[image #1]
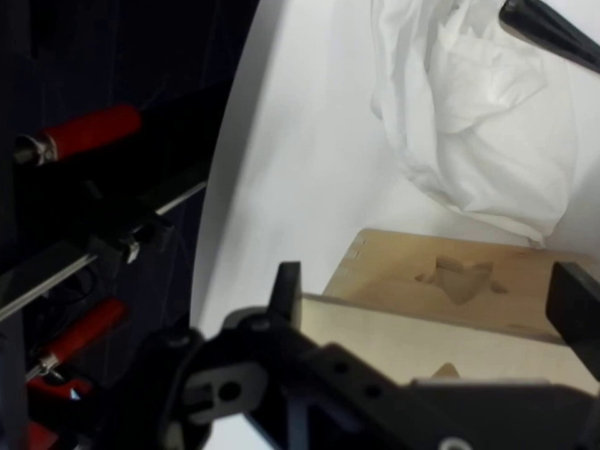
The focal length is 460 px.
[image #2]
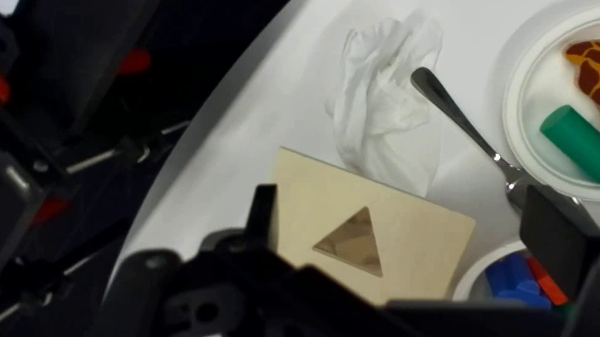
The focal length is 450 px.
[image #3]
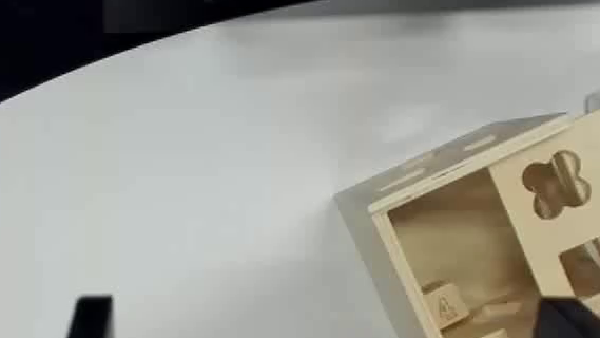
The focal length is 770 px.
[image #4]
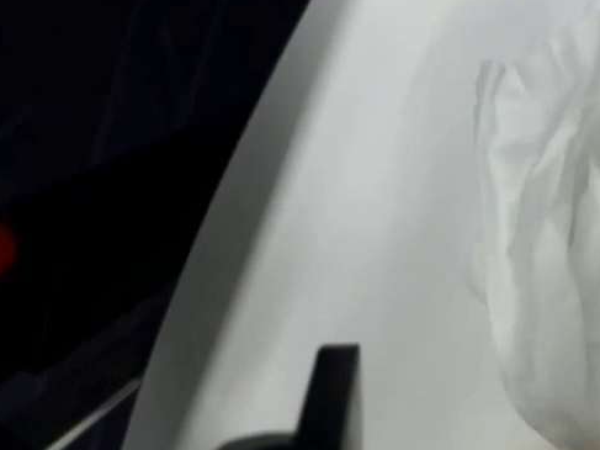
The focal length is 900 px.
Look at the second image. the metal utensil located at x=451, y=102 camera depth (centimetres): 37.1
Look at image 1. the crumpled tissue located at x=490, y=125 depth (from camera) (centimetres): 22.2
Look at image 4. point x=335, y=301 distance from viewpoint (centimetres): 30.5
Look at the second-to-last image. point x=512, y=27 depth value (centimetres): 67.1
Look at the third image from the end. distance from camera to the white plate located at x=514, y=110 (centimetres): 34.7
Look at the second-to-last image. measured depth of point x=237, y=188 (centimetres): 65.1
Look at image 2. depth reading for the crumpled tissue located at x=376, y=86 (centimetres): 35.3
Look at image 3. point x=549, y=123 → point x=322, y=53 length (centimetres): 20.1
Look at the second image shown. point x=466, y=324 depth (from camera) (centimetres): 9.2
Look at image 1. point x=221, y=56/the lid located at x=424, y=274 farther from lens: point x=221, y=56
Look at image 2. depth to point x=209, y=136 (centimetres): 44.2
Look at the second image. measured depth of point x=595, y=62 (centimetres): 32.2
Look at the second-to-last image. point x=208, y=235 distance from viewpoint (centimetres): 64.8
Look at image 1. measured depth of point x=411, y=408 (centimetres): 7.7
